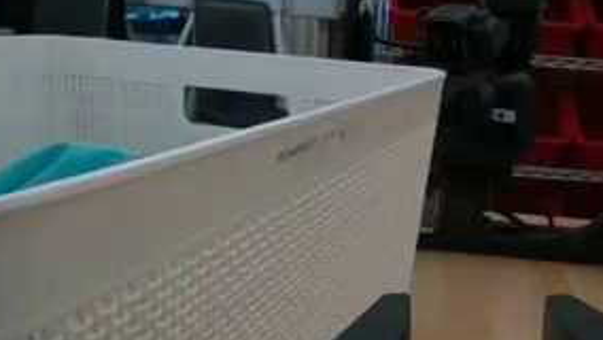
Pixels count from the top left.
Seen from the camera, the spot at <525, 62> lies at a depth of 63 cm.
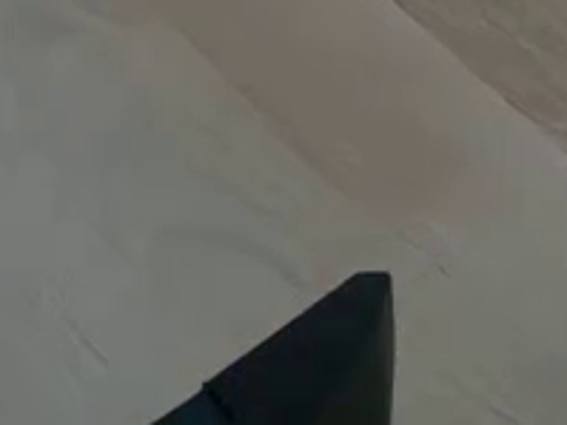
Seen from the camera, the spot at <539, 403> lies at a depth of 19 cm.
